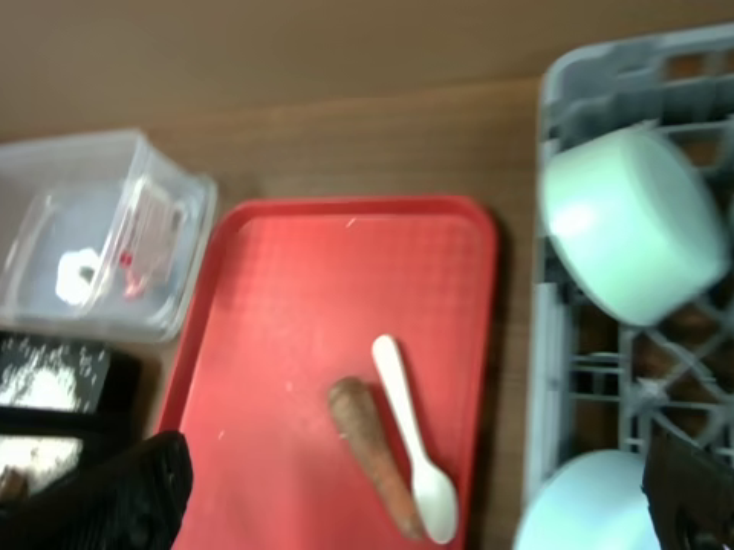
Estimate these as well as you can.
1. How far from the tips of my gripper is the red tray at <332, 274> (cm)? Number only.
37.2
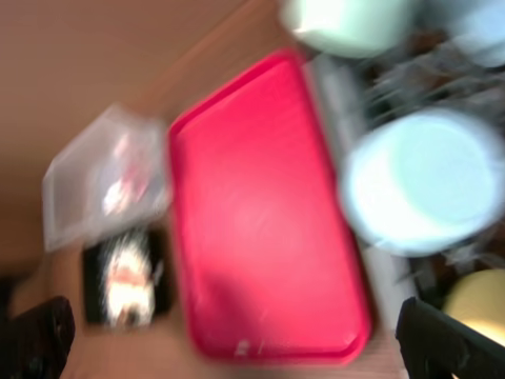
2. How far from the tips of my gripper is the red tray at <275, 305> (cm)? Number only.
38.9
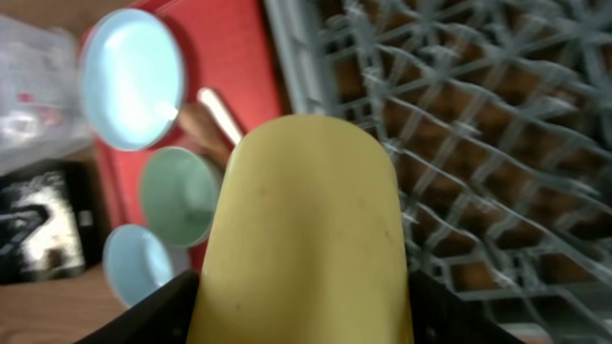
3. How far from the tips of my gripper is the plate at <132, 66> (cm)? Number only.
44.9
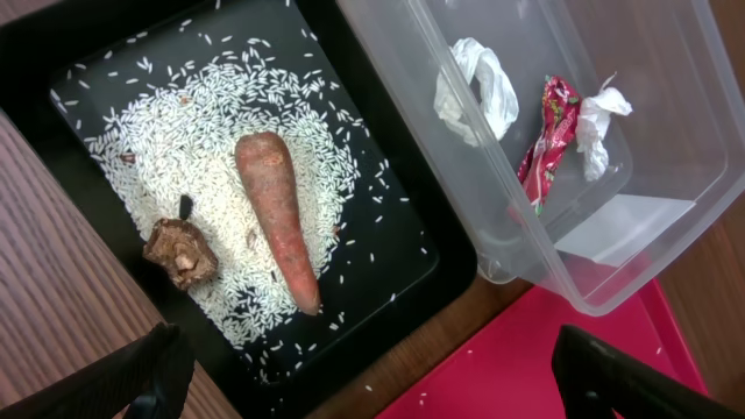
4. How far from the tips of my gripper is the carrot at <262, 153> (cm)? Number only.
16.3
